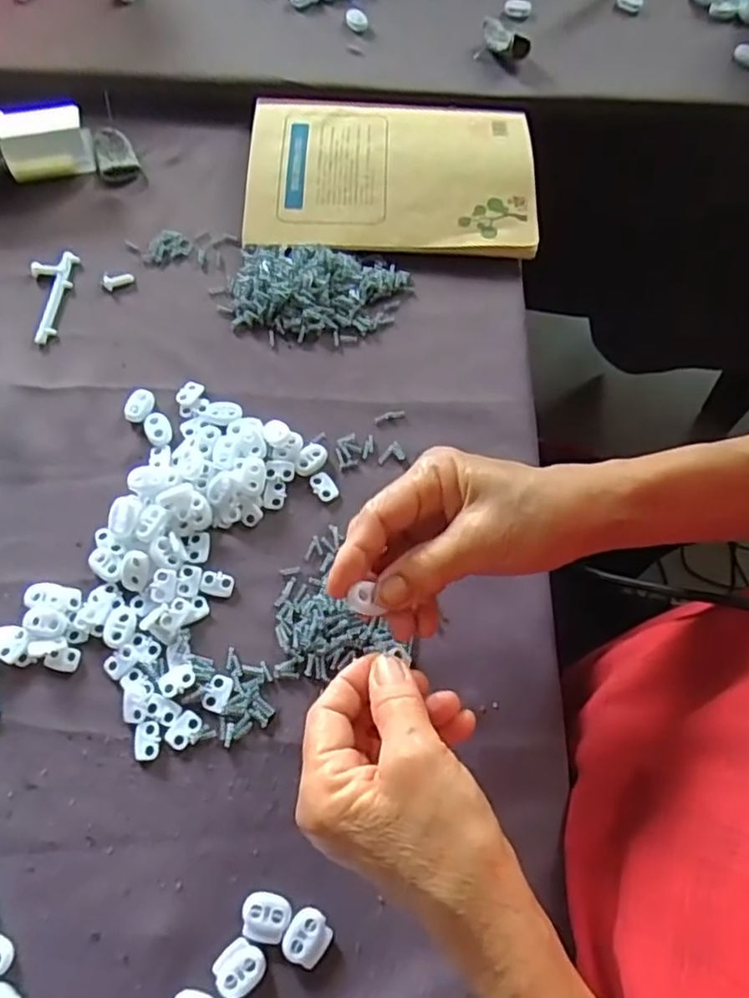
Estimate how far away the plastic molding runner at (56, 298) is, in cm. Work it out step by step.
Edge pixels: (67, 251), (36, 345)
Real span ≈ 6.7 cm
Apparent span = √((67 − 36)² + (345 − 251)²) = 99 px
Focal length ≈ 670 px
Distance from the camera = focal length × real span / apparent span = 670 × 6.7 / 99 = 45.3 cm
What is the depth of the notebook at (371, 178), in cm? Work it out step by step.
Edge pixels: (246, 172), (535, 185)
Real span ≈ 21.1 cm
Apparent span = √((535 − 246)² + (185 − 172)²) = 289 px
Distance from the camera = focal length × real span / apparent span = 670 × 21.1 / 289 = 48.9 cm
